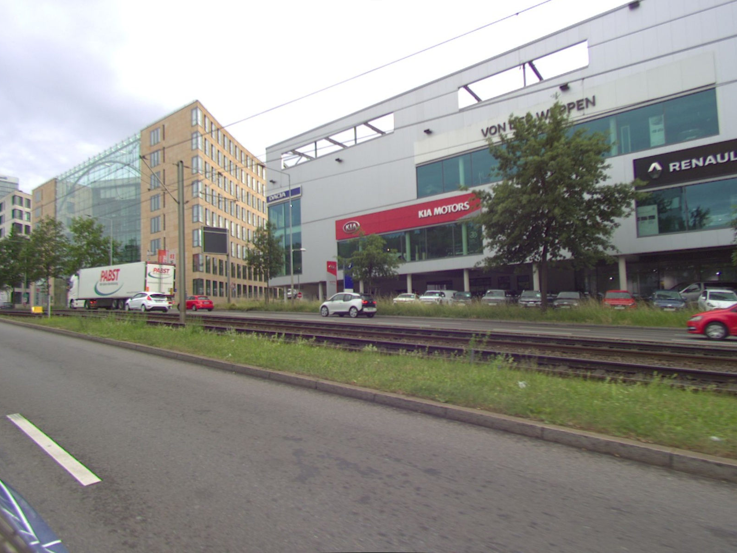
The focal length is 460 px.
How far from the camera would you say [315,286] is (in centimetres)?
5860

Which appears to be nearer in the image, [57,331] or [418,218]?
[57,331]

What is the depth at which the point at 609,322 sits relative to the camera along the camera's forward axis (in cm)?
2159

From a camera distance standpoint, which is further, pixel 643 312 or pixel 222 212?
pixel 222 212

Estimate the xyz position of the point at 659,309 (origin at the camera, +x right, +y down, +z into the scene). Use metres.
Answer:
(13.53, 1.49, 21.08)

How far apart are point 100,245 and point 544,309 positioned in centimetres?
5791

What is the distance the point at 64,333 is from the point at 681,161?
33.6 meters

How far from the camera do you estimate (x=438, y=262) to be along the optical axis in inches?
1581

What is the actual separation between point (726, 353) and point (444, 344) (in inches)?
248

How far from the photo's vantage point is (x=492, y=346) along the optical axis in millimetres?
11883

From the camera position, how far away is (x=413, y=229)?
4192 cm

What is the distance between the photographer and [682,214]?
28523mm

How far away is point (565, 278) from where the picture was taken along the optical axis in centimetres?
4627

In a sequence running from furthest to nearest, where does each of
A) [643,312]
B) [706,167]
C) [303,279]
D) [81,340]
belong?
[303,279], [706,167], [643,312], [81,340]

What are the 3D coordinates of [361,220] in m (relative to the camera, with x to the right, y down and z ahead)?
(-0.69, -5.47, 46.03)

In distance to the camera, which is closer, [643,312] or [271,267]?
[643,312]

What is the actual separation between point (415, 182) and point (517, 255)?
59.9ft

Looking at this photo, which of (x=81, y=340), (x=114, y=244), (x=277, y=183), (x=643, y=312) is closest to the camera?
(x=81, y=340)

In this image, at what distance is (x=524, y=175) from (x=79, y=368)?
21.8 metres

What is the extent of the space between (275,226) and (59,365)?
32.2m

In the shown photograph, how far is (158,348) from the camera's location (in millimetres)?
10349

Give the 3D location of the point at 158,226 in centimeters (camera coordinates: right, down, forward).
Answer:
(-3232, -753, 7166)

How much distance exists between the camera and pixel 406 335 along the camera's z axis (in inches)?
548
